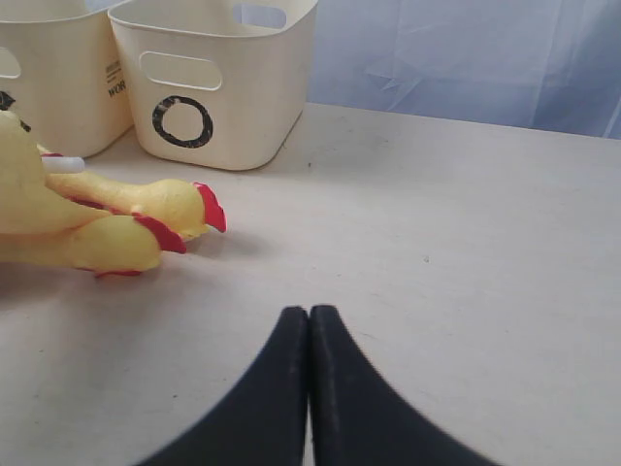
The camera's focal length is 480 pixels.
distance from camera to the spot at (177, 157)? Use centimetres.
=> 51.3
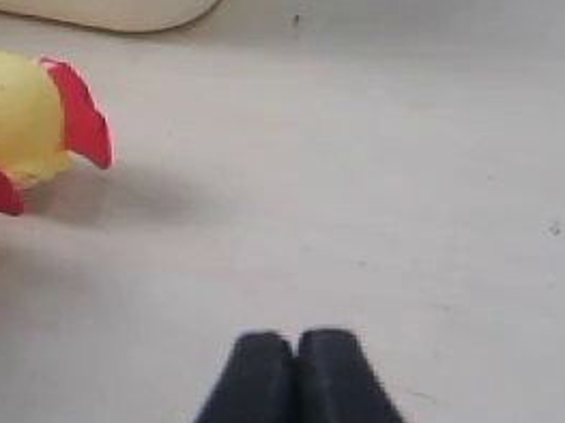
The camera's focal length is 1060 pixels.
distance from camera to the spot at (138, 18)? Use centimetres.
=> 49.9
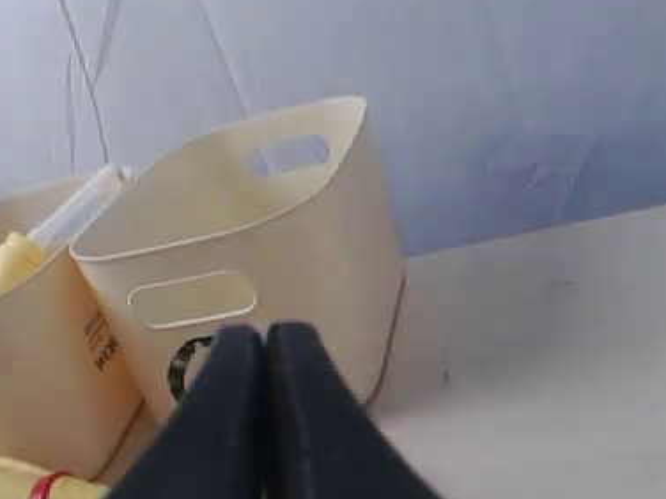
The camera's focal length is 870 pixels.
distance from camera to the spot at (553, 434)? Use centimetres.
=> 49.0
